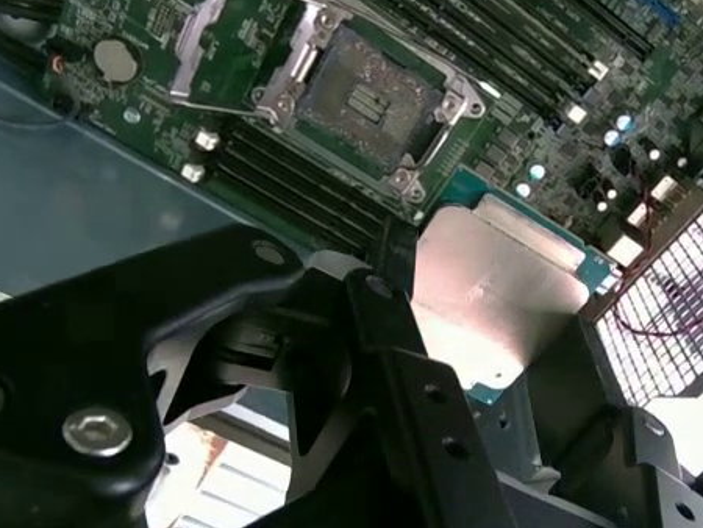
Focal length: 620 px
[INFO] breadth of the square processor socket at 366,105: 0.06 m
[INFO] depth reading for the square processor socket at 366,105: 0.31 m
